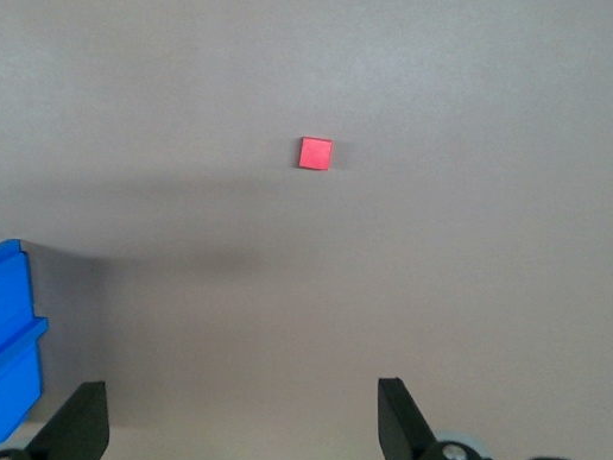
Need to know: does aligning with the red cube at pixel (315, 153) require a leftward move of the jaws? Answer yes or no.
no
